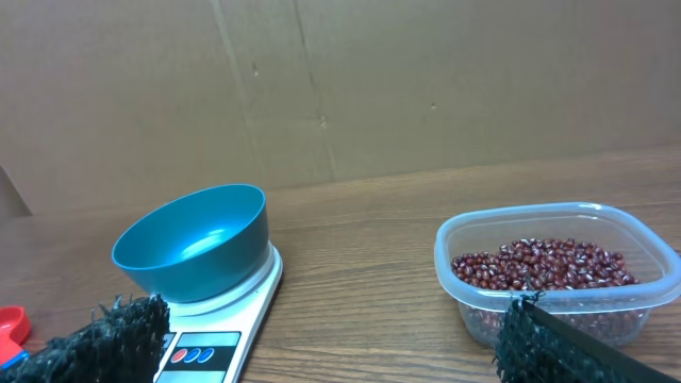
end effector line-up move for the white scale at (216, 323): 0.122 m to the left, 0.192 m down
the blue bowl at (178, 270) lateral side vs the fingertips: left
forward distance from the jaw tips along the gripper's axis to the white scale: 0.183 m
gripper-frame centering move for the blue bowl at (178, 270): 0.145 m to the left, 0.125 m down
